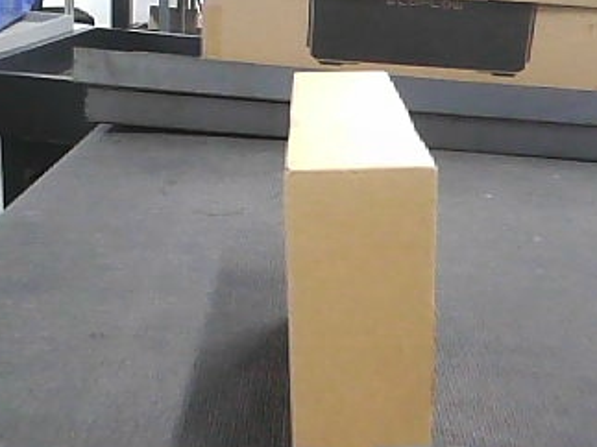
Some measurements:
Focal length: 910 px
Q1. Along the viewing direction, how far away is pixel <23, 91>?
A1. 55.7 inches

Q2. For this image, determine the depth of pixel <546, 423>.
A2. 18.4 inches

Q3. Estimate the extra distance from the camera to pixel <483, 84> compared with pixel <217, 372>.
A3. 19.9 inches

Q4. Which has the larger depth value, pixel <41, 98> or pixel <535, 96>?
A4. pixel <41, 98>

Q5. Please estimate how far pixel <483, 84> lies from pixel <475, 337>.
A5. 19.6 inches

Q6. Less than 40 inches between the lens and pixel <475, 337>? Write 1 for yes and 0 for no.
A6. 1

